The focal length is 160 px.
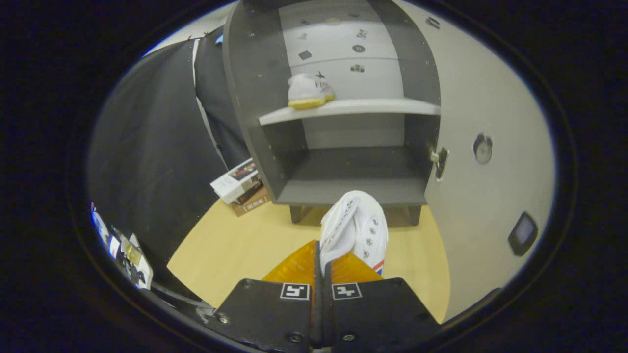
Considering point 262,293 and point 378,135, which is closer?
point 262,293

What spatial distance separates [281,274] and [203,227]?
0.506 metres

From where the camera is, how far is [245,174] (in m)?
0.464

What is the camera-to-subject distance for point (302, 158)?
46.3 centimetres

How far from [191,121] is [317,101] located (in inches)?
33.78

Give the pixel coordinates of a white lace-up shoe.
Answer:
(355, 228)

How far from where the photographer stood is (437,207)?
20.2 cm

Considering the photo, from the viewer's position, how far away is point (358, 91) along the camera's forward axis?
41.0 centimetres

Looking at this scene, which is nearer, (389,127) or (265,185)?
(265,185)

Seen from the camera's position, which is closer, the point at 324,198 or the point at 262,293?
the point at 262,293

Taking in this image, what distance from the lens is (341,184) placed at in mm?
327

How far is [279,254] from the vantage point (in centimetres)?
32.0

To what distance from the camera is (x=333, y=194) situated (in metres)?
0.302

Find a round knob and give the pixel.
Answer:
(483,148)

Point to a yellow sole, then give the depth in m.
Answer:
(305, 104), 0.225 m

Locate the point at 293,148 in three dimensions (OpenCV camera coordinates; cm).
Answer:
(-6.4, -10.3, 40.9)

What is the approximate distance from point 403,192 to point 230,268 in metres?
0.425

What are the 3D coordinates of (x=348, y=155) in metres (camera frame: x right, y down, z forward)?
(0.083, -0.087, 0.434)

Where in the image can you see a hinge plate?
[440, 163]

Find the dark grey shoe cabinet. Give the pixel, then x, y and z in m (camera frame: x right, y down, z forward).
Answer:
[255, 98], at (-0.122, -0.189, 0.255)

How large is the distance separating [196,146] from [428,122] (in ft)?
3.359

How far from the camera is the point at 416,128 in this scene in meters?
0.316

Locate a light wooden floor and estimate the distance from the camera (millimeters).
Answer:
(235, 244), 356 millimeters
